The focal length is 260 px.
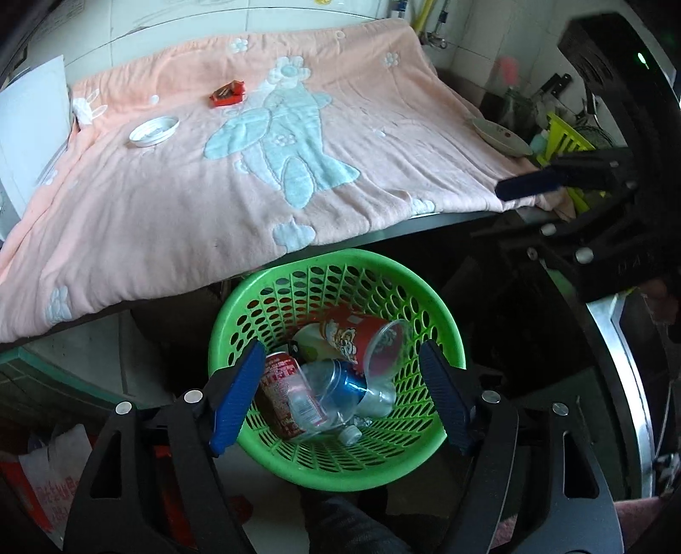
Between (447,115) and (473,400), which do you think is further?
(447,115)

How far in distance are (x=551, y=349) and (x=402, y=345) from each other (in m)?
0.365

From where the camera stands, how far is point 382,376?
330 millimetres

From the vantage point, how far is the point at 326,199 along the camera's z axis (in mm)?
266

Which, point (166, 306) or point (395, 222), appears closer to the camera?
point (395, 222)

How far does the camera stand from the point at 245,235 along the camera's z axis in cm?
21.3

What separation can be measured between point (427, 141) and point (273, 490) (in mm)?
1044

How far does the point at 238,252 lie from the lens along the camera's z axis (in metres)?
0.204

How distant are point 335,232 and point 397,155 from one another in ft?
0.682

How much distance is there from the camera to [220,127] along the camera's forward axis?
0.345m

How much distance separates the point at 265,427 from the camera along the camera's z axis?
0.254 m

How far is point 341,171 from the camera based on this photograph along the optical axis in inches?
11.99

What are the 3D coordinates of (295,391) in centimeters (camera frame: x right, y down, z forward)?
(-5.5, 13.5, 28.1)

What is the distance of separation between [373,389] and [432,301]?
137 millimetres

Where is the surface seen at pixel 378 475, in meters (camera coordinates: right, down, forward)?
(0.032, 0.180, 0.184)

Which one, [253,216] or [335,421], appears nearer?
[253,216]

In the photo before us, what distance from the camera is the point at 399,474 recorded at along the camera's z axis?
18.5 centimetres

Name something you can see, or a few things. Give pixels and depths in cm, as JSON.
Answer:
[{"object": "pink flower-patterned blanket", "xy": [170, 205], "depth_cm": 22.9}, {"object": "round green perforated plastic basket", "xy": [336, 460], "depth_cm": 23.6}, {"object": "blue label", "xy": [344, 389], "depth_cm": 30.1}]
